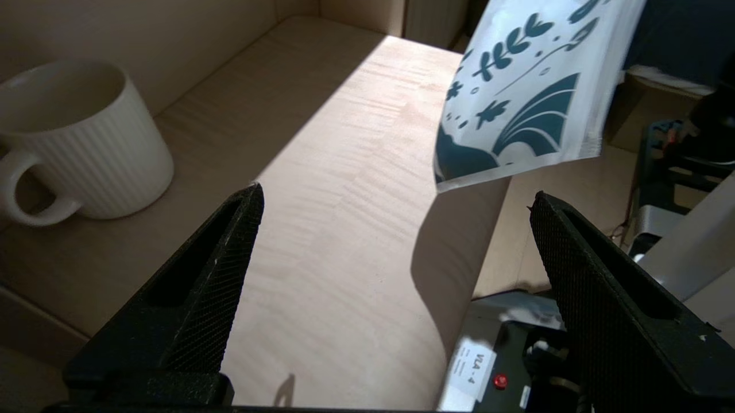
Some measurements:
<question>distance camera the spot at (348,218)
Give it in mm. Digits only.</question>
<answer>318</answer>
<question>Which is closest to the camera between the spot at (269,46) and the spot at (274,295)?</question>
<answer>spot at (274,295)</answer>
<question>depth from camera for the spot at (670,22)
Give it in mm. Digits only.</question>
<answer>1104</answer>
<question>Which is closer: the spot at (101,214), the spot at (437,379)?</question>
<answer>spot at (437,379)</answer>
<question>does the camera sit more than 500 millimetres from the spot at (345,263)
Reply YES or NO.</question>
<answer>NO.</answer>
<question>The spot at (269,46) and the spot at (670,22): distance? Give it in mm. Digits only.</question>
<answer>1254</answer>
